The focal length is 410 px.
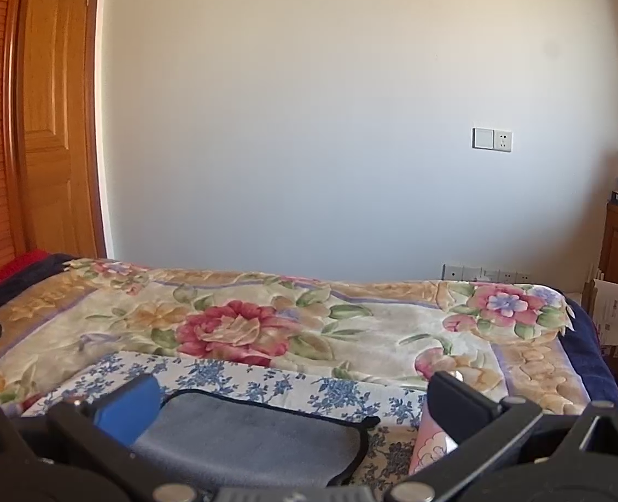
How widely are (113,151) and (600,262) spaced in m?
2.39

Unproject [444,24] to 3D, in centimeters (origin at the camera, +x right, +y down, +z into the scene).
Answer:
(55.1, -92.9, 139.8)

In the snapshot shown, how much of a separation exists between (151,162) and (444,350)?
1.65 m

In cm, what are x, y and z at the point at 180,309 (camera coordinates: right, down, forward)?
(-30.2, 13.6, 91.2)

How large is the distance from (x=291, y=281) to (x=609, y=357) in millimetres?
1164

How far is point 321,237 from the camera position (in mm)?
1755

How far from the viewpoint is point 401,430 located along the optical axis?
494mm

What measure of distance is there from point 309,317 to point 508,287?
1.640 ft

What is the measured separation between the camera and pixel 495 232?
5.134 feet

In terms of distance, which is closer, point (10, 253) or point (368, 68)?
point (10, 253)

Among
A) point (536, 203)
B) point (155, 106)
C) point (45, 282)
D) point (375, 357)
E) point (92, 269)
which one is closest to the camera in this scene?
point (375, 357)

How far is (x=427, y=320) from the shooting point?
835 mm

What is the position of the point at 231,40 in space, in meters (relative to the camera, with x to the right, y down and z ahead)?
(-0.336, -0.940, 1.605)

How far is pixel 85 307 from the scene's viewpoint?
0.86 meters

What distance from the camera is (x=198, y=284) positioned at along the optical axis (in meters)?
1.05

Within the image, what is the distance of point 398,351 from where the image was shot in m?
0.72

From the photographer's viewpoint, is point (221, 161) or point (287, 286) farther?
point (221, 161)

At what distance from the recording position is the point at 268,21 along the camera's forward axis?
1548 mm

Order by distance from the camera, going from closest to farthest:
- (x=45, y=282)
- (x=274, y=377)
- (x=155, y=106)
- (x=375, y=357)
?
(x=274, y=377) < (x=375, y=357) < (x=45, y=282) < (x=155, y=106)

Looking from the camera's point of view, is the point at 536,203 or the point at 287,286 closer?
the point at 287,286

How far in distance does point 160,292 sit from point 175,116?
1089 millimetres

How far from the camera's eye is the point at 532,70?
4.452 feet

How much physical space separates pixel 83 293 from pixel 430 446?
0.88m
